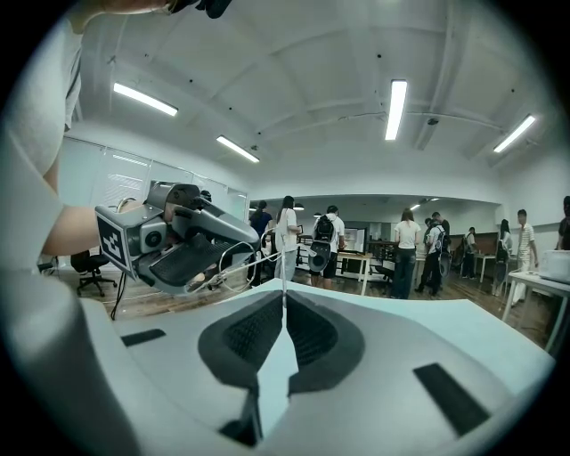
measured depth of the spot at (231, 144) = 254.4 centimeters
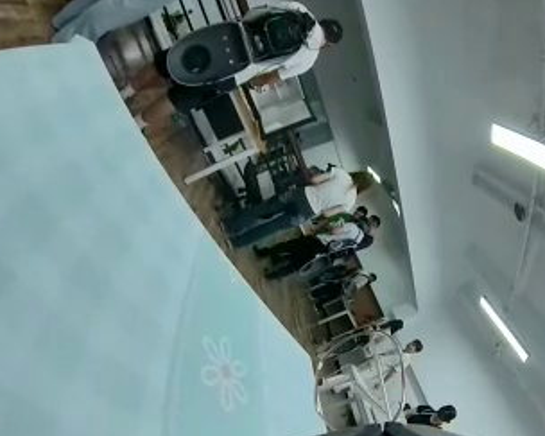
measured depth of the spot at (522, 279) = 262.2 centimeters
